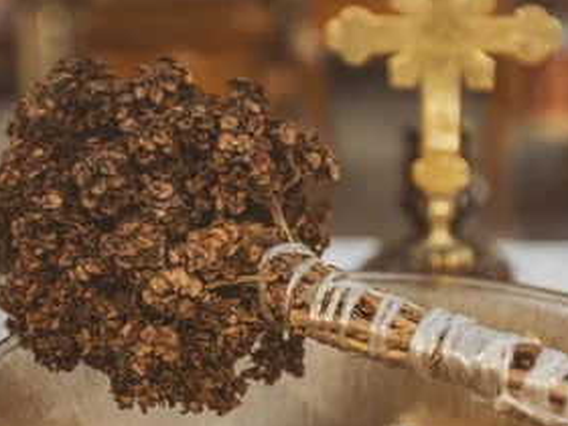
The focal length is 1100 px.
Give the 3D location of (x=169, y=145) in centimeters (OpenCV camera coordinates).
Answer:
(-5, -3, 48)

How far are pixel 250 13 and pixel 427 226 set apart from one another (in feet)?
12.1

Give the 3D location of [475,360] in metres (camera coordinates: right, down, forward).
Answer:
(0.07, 0.06, 0.41)

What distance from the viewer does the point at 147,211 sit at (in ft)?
1.53

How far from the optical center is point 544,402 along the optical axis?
399mm

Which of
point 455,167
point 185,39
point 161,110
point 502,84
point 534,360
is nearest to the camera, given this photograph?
point 534,360

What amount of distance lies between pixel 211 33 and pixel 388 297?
4.07 metres

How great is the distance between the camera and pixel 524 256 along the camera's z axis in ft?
3.84

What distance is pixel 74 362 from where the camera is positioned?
50 cm

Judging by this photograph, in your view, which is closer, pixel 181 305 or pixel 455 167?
pixel 181 305

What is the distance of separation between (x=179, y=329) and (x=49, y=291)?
0.20 feet

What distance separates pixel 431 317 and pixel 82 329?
6.0 inches

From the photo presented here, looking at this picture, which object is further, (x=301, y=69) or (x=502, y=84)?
(x=301, y=69)

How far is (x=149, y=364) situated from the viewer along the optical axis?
46 centimetres

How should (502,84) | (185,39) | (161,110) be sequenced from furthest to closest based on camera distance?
(185,39) → (502,84) → (161,110)

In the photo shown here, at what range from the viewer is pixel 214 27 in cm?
443

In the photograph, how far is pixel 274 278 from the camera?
465mm

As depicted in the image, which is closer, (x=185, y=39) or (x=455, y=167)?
(x=455, y=167)

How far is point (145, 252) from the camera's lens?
45cm

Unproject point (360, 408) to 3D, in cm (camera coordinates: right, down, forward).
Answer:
(4, 11, 64)

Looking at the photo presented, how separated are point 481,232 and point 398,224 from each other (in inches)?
99.2

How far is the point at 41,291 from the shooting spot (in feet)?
1.58

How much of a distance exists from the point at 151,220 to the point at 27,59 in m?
6.84
